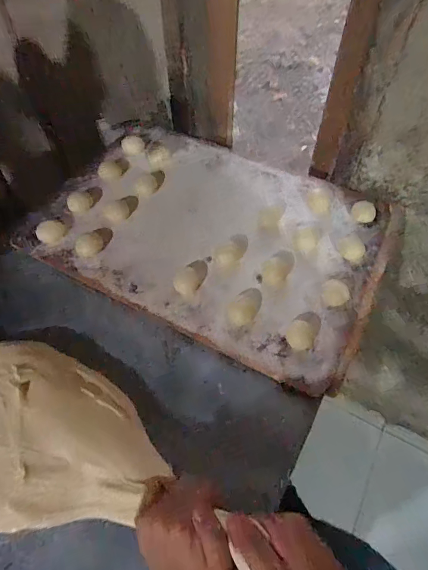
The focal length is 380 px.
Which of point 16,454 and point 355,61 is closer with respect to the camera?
point 16,454

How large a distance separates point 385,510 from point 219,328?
1.238 metres

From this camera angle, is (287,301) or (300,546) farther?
(287,301)

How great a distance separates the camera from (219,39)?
2.457ft

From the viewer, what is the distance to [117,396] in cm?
53.2

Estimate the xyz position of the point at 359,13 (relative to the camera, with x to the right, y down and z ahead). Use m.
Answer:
(0.230, -0.430, 0.586)

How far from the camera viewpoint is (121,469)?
1.510 feet

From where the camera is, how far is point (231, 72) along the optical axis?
0.806 m

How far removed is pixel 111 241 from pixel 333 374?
442 mm

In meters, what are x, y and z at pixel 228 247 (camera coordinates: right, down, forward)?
(0.027, -0.068, 0.688)

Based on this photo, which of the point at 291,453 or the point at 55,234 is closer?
the point at 291,453

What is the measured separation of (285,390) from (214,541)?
0.787 ft

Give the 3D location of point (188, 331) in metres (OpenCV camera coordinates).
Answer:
(-0.040, 0.071, 0.605)

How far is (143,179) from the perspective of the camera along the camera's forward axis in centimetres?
77.8

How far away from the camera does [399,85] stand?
0.604 metres

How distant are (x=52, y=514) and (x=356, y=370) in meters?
1.265

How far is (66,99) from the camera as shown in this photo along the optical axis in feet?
3.250

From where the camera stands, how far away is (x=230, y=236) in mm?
702

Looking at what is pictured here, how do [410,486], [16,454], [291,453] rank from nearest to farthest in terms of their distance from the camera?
[16,454] → [291,453] → [410,486]

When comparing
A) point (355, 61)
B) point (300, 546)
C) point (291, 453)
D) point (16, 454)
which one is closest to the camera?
point (300, 546)

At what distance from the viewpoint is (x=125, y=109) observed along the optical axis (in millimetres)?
938

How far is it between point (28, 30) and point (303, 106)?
795mm

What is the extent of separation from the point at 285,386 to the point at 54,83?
36.33 inches
